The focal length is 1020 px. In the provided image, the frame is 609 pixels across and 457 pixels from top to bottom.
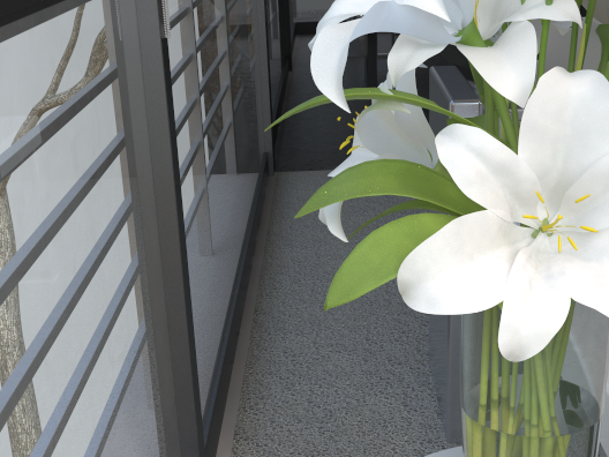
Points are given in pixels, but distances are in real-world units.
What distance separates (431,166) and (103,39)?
19.2 ft

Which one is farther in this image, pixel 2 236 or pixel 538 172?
pixel 2 236

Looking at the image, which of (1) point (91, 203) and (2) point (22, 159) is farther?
(2) point (22, 159)

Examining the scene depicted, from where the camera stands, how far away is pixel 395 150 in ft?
3.03

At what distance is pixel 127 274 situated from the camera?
246cm

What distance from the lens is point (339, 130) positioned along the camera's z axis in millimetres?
4260

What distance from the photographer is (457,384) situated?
2068mm

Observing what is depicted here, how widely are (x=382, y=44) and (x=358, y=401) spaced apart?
2.16 m

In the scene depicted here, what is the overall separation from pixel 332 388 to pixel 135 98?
0.81m

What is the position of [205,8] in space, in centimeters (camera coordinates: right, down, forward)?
(-34, -76, 360)

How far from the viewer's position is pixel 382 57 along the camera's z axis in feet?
13.7

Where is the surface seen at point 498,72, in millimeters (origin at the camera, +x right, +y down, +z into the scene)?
(145, -116, 775)

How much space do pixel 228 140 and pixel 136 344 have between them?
5.25 feet

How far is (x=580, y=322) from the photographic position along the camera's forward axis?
89 cm

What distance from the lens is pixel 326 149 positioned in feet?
14.1

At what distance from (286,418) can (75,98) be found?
103 centimetres

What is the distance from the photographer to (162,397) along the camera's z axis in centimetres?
222

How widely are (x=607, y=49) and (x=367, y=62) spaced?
3.33m

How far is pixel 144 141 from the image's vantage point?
7.57 ft

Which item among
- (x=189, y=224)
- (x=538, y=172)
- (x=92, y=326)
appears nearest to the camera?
(x=538, y=172)

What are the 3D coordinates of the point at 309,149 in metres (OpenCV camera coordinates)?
(0.02, -0.33, 4.28)

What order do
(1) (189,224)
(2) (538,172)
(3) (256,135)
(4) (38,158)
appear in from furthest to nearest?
(3) (256,135) > (1) (189,224) > (4) (38,158) > (2) (538,172)
